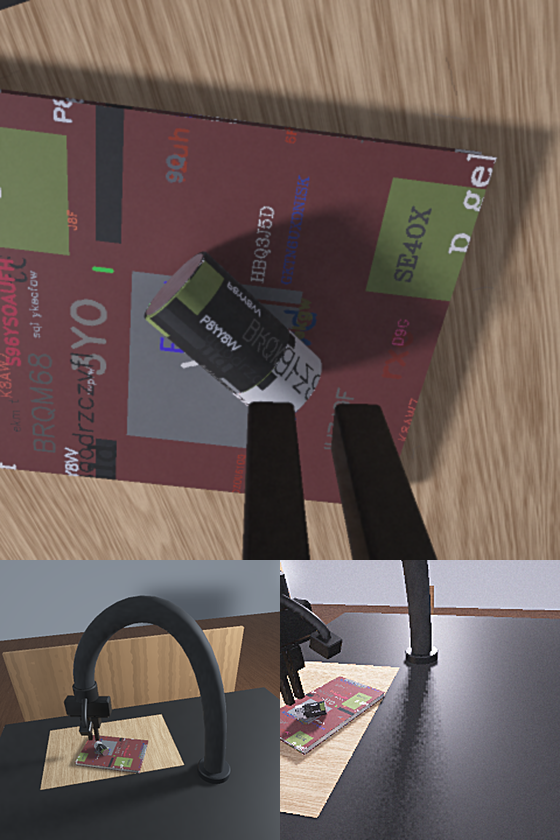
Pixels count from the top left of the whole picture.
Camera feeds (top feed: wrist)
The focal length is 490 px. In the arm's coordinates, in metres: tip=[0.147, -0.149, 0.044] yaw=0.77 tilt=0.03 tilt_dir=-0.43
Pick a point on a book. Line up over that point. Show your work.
Book: at (64, 254)
Where the gripper would land: (304, 370)
Gap right in the image ≈ -0.074 m
Gap up in the image ≈ 0.027 m
Image right, in the arm's axes = (cos(yaw), sin(yaw)) = (cos(0.77), sin(0.77)) = (0.718, 0.696)
Image up, in the arm's axes = (-sin(yaw), cos(yaw)) = (-0.696, 0.718)
Move = gap right × image right + gap up × image up = -0.074 × (0.718, 0.696) + 0.027 × (-0.696, 0.718) = (-0.072, -0.032) m
New position = tip + move = (0.147, -0.149) + (-0.072, -0.032) = (0.075, -0.181) m
Length of the move = √((-0.072)² + (-0.032)²) = 0.079 m
Lined up before moving (within 0.02 m)? 0.079 ≥ 0.02, so no
